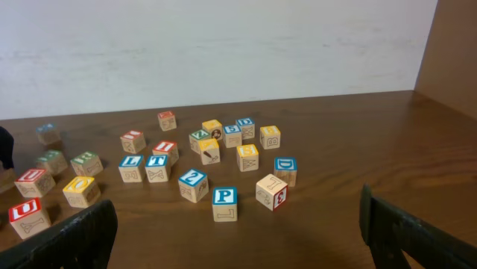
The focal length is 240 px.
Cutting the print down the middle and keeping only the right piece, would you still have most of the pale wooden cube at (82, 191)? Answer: No
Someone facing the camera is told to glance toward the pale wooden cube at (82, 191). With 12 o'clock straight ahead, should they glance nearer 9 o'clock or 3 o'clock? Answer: 3 o'clock
